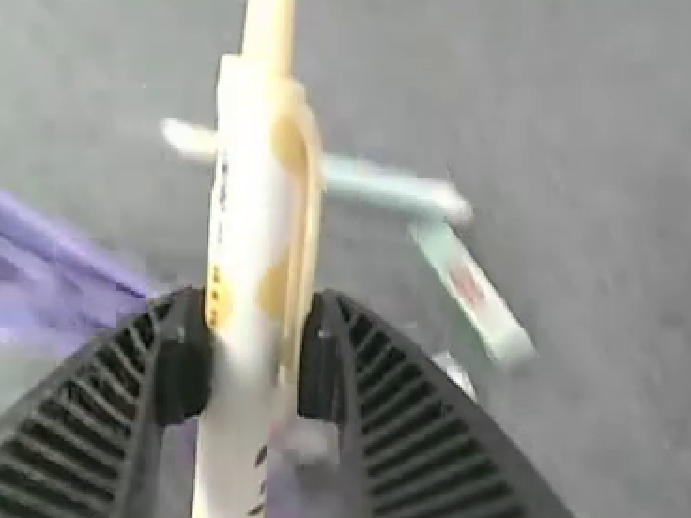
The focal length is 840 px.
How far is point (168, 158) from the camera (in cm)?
42.4
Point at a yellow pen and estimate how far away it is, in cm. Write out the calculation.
Pixel: (265, 211)
Endpoints: (205, 298), (309, 305)
Size in pixels = √((309 - 205)² + (305 - 298)²) = 104 px
Real size ≈ 1.6 cm
Depth = focal length · real size / size in pixels = 840 · 1.6 / 104 = 12.9 cm
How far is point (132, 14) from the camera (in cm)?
47.2
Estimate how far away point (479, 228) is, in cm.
38.8
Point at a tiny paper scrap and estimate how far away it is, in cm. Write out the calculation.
Pixel: (504, 336)
Endpoints: (428, 224), (519, 361)
Size in pixels = √((519 - 428)² + (361 - 224)²) = 164 px
Real size ≈ 7.3 cm
Depth = focal length · real size / size in pixels = 840 · 7.3 / 164 = 37.4 cm
